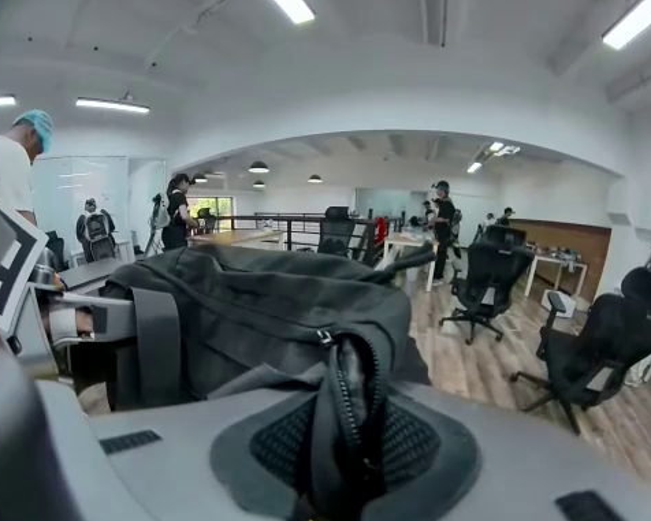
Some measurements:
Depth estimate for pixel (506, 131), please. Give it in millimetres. 1706 mm
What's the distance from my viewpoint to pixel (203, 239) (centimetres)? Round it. 253 cm
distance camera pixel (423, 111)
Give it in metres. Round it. 2.09 m
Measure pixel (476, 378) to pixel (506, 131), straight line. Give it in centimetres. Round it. 277 cm
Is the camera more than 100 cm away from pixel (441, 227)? yes
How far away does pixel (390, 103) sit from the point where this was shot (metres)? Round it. 2.24 m
